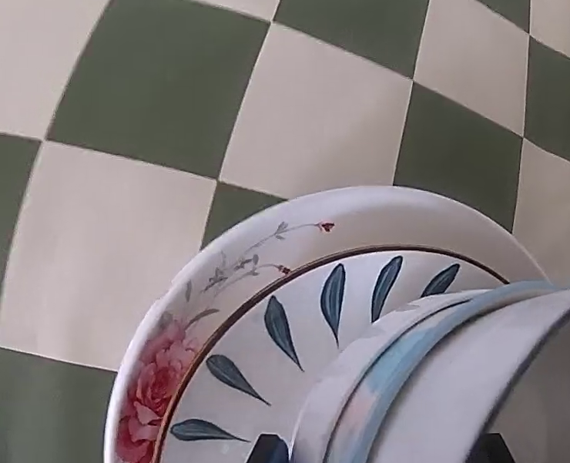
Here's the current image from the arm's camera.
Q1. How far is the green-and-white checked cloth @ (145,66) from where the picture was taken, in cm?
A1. 18.8

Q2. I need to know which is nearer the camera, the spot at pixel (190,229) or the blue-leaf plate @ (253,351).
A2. blue-leaf plate @ (253,351)

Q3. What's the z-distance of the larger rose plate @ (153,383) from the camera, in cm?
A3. 13.1

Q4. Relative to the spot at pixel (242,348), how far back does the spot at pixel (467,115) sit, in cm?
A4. 8.7

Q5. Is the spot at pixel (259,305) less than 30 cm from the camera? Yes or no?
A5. Yes.

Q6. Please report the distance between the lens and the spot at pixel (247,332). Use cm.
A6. 14.4

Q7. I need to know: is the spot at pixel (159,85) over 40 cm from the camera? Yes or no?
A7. No.

